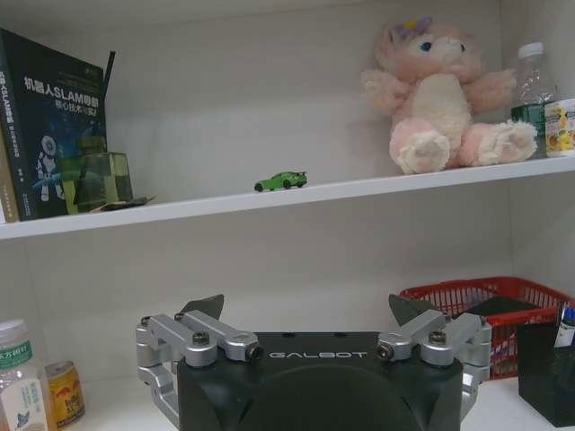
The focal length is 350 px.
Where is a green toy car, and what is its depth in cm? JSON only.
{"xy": [279, 181], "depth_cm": 50.7}
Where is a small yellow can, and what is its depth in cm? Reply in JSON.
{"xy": [63, 392], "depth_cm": 57.2}
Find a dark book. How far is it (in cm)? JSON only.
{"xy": [59, 121], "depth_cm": 55.4}
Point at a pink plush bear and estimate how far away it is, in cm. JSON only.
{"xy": [446, 99], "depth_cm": 55.1}
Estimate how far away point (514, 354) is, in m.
0.56
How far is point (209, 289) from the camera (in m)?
0.70
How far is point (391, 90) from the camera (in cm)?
56.2
